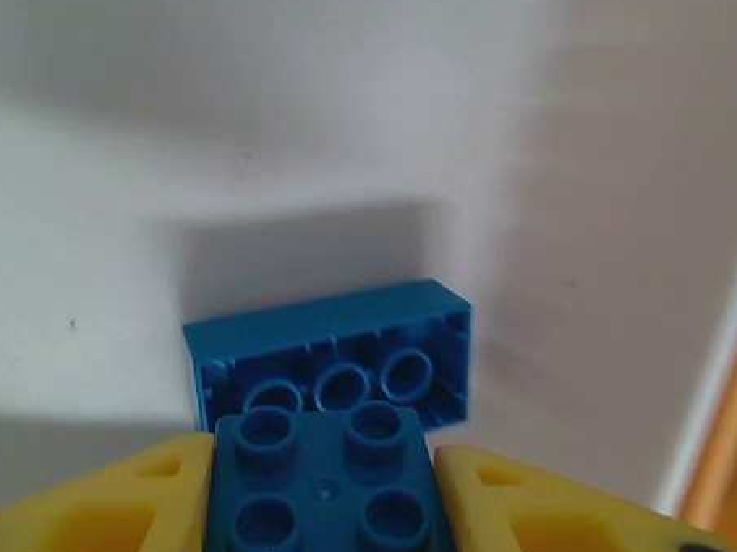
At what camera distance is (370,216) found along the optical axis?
156mm

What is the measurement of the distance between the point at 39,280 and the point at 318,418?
0.08 metres

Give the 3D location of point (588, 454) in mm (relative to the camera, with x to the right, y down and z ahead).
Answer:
(49, 39, 146)

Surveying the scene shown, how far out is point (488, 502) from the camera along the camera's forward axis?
0.07 metres

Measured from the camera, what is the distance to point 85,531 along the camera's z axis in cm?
7.1

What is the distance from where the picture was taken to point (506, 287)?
0.553 feet

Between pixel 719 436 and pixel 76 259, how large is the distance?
5.35 inches

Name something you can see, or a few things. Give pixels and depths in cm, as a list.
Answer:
- oblong blue brick (331,358): 14.2 cm
- square blue brick (326,520): 7.9 cm

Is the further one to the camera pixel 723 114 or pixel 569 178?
pixel 569 178

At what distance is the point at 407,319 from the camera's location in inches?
5.68

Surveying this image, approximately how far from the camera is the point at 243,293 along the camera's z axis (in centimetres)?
15.0

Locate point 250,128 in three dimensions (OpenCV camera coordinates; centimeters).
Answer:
(-2.6, -3.2, 13.8)

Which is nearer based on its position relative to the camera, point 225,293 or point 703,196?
point 703,196

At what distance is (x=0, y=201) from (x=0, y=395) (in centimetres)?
4.4

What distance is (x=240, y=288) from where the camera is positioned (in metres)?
0.15

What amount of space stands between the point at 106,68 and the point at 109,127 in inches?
0.46

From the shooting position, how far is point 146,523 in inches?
2.79
